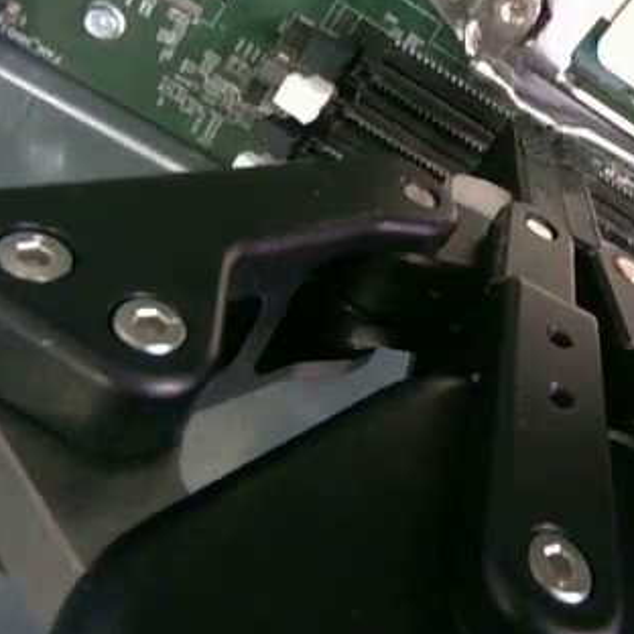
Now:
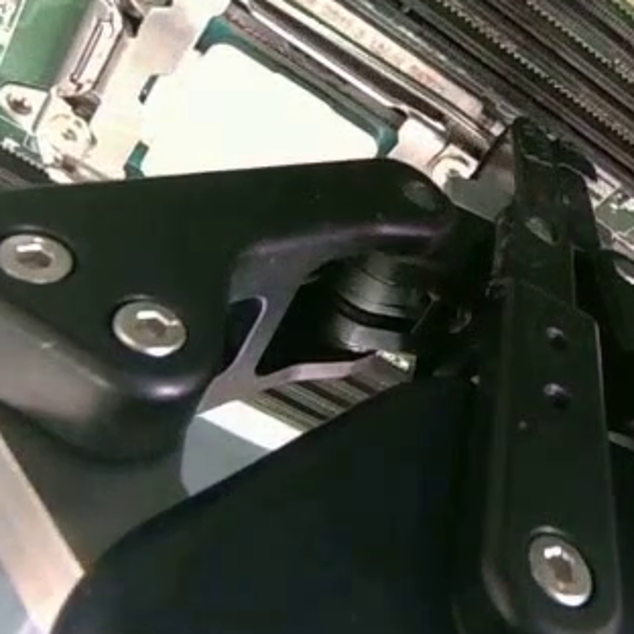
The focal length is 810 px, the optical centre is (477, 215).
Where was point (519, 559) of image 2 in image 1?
on the gripper
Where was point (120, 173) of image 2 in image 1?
[565, 59]
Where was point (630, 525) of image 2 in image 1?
on the gripper
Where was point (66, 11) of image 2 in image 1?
out of view
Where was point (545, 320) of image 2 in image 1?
on the gripper
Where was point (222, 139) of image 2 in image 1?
out of view
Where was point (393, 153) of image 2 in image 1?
out of view
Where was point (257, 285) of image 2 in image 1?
on the gripper
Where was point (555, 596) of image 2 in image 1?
on the gripper
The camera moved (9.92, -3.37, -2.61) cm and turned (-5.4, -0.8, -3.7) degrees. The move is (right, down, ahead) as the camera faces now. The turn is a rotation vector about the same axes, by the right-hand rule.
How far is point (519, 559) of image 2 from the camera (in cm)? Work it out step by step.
In image 1: it moves with the camera, so can't triangulate
Depth ≈ 6.2 cm
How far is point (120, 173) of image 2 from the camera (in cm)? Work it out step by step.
In image 1: (565, 59)
Lens distortion: small
Without the rotation = (565, 59) rotated by (5.4, 0.8, 3.7) degrees = (591, -16)
Shift in x = 591 - 120 = 471 px
Pixels from centre = 591 - 477 = 114 px
Depth = (focal length × move right - pixels from centre × move ahead) / shift = (810 × 9.92 - 114 × (-2.61)) / 471 = (8035.2 - (-297.54)) / 471 = 8332.74 / 471 = 17.7 cm
